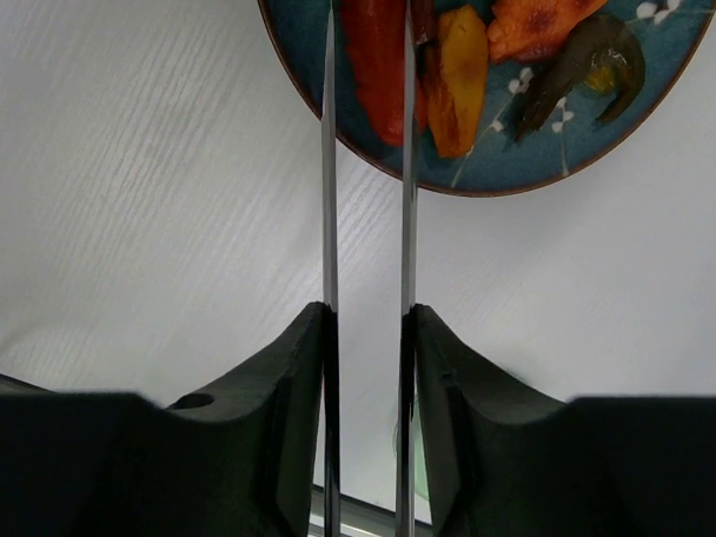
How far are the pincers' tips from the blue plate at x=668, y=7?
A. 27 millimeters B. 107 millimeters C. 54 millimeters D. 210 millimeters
D. 210 millimeters

